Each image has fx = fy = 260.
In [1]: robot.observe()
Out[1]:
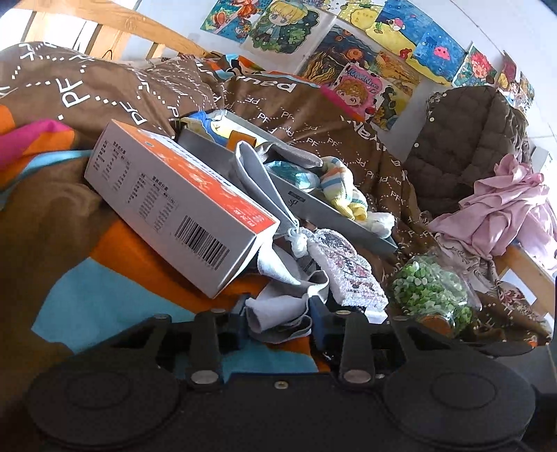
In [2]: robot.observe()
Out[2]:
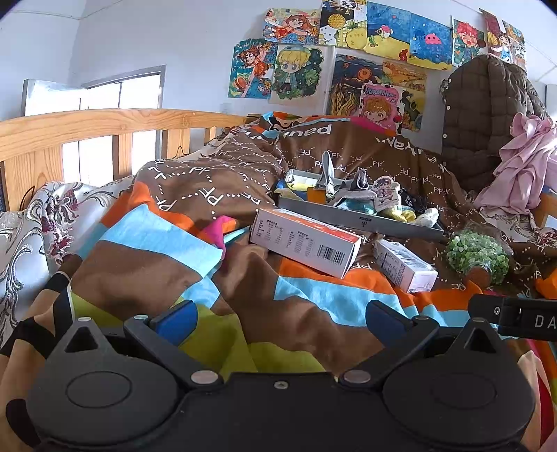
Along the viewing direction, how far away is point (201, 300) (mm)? 202
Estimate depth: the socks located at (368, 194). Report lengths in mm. 484
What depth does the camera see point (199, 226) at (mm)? 317
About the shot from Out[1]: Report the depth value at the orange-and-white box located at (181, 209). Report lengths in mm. 129
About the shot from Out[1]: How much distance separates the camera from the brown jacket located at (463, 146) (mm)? 754
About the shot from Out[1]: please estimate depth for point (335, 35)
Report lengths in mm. 941
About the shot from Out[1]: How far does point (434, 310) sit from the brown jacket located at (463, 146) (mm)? 817
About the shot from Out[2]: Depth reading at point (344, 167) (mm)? 780
